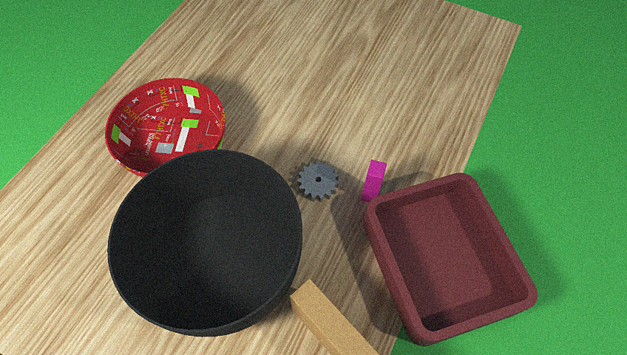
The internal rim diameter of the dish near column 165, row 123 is 0.113m.
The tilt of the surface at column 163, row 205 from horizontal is 80 deg.
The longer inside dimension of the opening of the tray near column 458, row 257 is 0.116m.
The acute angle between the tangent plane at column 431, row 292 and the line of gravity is 90 deg.
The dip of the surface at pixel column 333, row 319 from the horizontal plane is 0 deg.
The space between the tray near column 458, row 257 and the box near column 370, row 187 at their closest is 0.005m.
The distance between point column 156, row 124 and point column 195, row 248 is 0.150m.
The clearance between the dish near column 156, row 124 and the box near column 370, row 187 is 0.145m.
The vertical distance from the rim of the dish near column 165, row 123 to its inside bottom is 0.035m.
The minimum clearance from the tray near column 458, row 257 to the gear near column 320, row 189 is 0.037m.
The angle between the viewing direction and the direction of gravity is 28 deg.
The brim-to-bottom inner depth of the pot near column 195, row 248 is 0.069m.
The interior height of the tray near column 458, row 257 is 0.026m.
